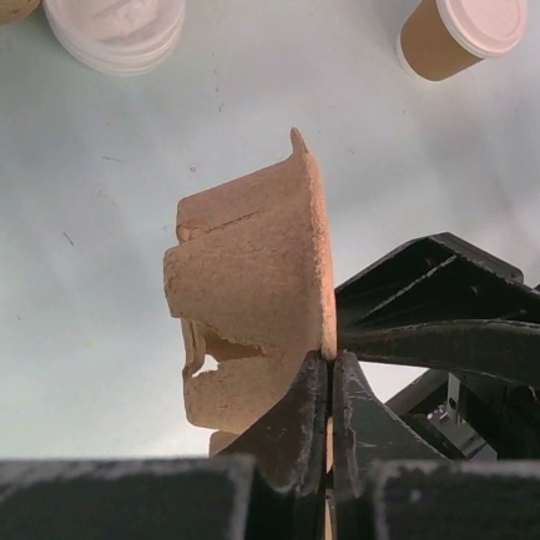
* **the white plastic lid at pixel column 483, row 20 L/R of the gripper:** Right
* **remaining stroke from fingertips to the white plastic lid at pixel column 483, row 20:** 37.2 centimeters
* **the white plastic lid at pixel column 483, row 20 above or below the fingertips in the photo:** Above
